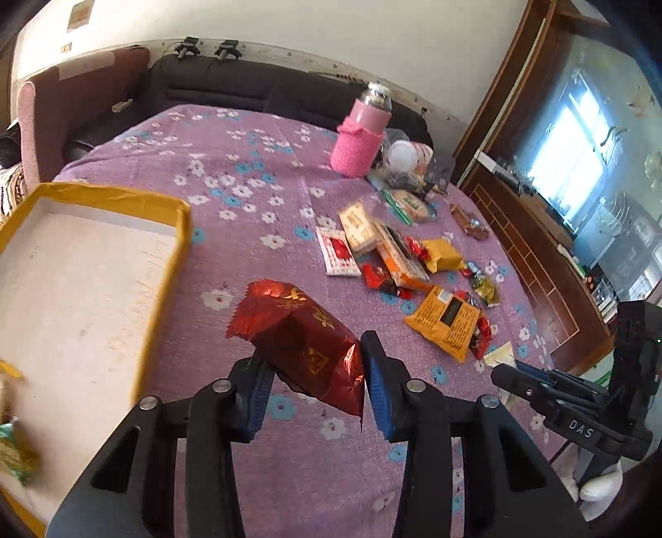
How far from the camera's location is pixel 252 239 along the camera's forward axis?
268 mm

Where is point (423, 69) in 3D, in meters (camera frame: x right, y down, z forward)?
(0.704, -1.352, 1.203)

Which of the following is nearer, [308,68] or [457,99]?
[308,68]

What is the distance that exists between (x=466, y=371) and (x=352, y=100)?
4.932 ft

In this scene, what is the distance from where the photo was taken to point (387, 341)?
237mm

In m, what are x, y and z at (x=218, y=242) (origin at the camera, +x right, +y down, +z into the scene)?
(-0.103, -0.030, 0.249)

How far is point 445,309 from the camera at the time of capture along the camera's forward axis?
26.3 cm

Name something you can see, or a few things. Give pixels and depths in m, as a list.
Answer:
- dark red foil snack packet (300, 344): 0.095 m
- yellow-rimmed box (173, 257): 0.168 m
- purple flowered cloth (231, 166): 0.329 m
- pink flask (364, 133): 0.388 m

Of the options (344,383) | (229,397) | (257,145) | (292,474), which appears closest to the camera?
(229,397)

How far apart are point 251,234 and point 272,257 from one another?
0.040 meters

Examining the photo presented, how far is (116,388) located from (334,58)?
1788mm

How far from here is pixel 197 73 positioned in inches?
38.39

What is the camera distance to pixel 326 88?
1.194m

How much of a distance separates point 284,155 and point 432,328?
15.22 inches

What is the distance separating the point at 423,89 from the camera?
4.310 feet

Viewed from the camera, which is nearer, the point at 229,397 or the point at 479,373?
the point at 229,397

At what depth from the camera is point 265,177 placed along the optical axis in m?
0.353

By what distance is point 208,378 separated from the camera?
161 mm
